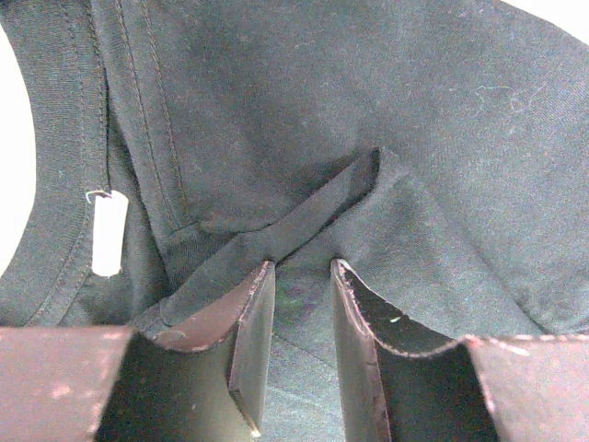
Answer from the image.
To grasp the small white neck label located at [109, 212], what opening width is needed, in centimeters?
Approximately 1.1 centimeters
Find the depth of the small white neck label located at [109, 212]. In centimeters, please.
Approximately 13.0 centimeters
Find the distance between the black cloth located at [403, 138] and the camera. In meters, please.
Approximately 0.134 meters
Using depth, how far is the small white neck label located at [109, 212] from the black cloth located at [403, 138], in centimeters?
Approximately 11.2 centimeters
